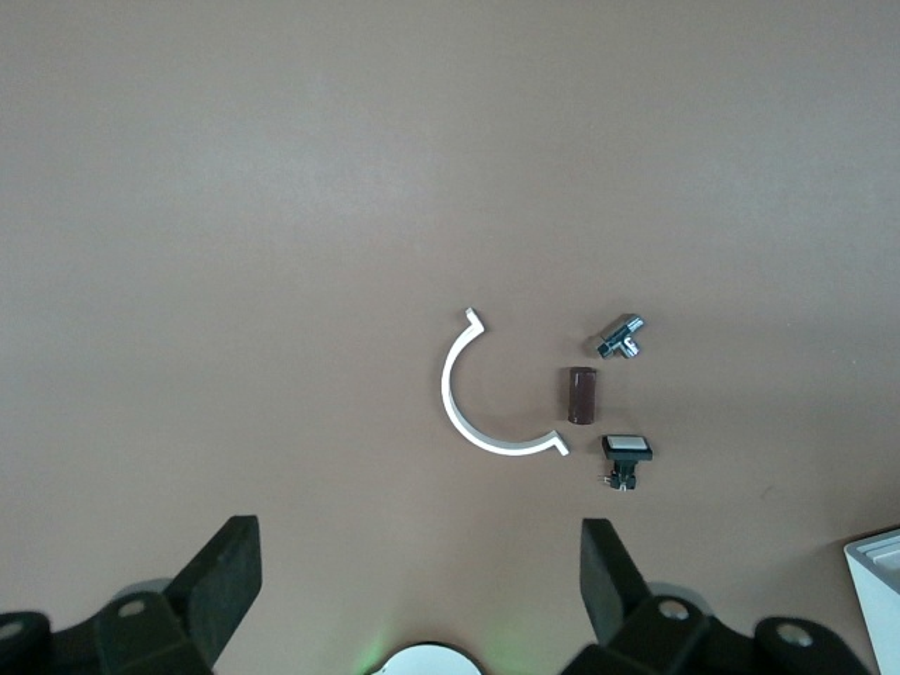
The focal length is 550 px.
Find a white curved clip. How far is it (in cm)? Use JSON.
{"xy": [551, 439], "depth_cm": 62.1}
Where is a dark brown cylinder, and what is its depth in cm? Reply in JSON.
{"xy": [582, 378], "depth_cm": 60.0}
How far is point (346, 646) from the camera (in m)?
0.720
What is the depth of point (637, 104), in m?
0.566
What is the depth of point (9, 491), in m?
0.709
